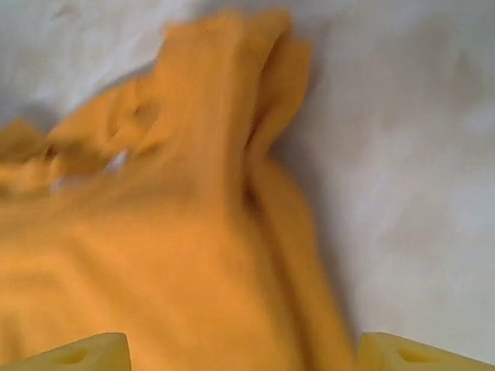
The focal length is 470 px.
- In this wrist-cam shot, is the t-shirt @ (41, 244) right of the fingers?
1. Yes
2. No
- 2. No
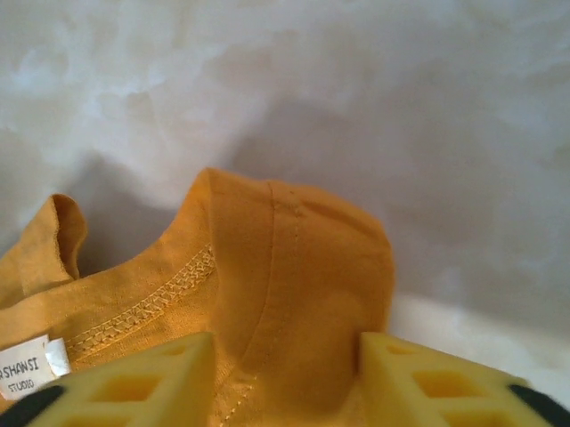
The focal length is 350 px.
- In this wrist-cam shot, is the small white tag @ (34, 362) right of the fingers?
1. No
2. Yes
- 1. No
